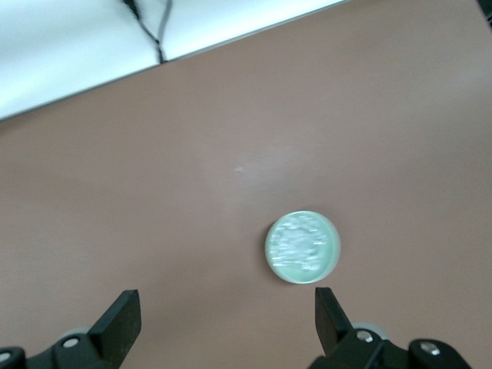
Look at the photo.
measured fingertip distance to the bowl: 43.8cm
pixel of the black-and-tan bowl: not in this picture
